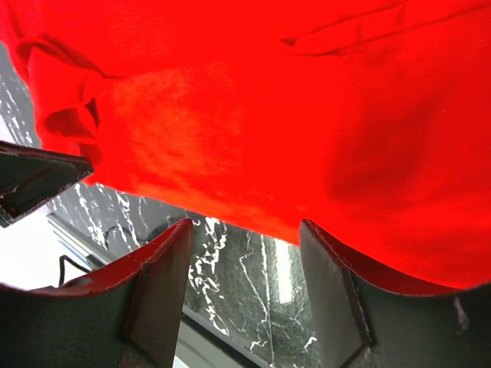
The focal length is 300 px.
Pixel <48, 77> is three centimetres above the table.
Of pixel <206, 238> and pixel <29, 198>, pixel <29, 198> is higher.
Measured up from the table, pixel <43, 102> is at four centimetres.
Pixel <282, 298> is zero centimetres above the table.
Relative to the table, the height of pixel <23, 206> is nine centimetres.
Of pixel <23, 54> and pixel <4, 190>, pixel <23, 54> is lower.
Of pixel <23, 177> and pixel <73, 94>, pixel <73, 94> is lower.
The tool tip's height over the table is four centimetres.
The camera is thirteen centimetres above the table.
